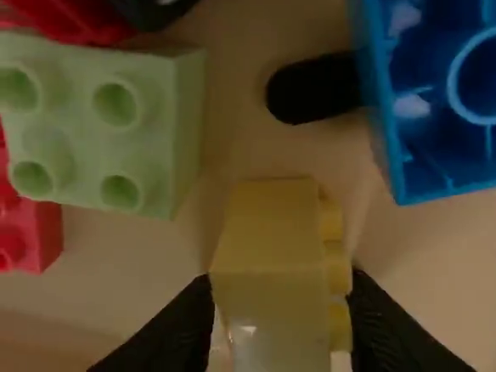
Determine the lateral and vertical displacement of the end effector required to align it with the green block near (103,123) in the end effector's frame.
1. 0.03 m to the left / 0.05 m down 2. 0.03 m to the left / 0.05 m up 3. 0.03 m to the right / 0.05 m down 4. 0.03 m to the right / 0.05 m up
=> 2
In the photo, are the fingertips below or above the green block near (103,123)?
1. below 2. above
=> 1
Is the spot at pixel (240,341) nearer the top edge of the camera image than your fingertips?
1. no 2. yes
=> 1
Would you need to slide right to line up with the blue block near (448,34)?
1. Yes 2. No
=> 1
